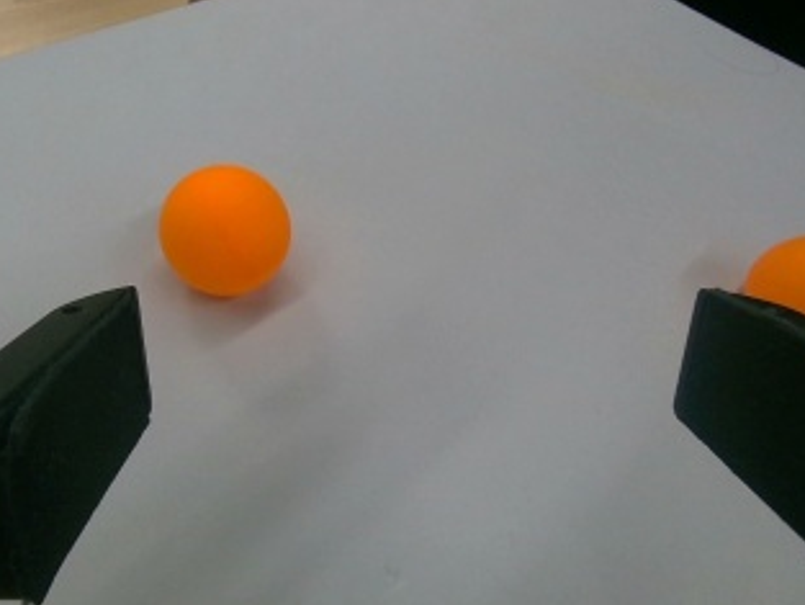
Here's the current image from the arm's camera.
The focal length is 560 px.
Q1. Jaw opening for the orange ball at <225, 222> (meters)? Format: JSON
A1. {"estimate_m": 0.038}

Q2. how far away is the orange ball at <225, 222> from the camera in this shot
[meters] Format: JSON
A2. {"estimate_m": 0.161}

